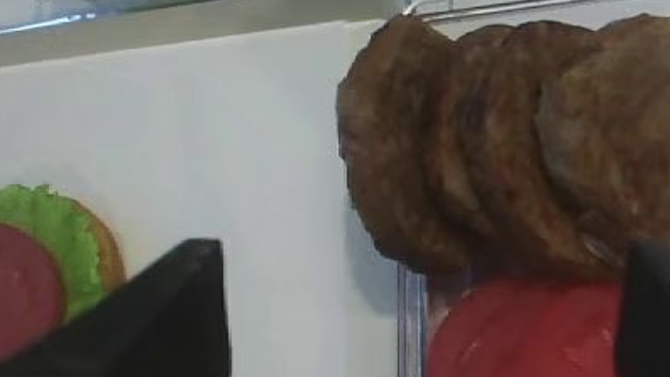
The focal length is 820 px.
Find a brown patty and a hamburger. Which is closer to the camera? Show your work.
Brown patty: at (384, 88), depth ≈ 27.9 cm
Hamburger: at (2, 274), depth ≈ 36.1 cm
Comparison: 27.9 < 36.1
Closer to the camera: brown patty
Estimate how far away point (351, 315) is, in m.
0.342
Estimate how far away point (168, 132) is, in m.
0.396
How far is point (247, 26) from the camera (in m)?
0.396
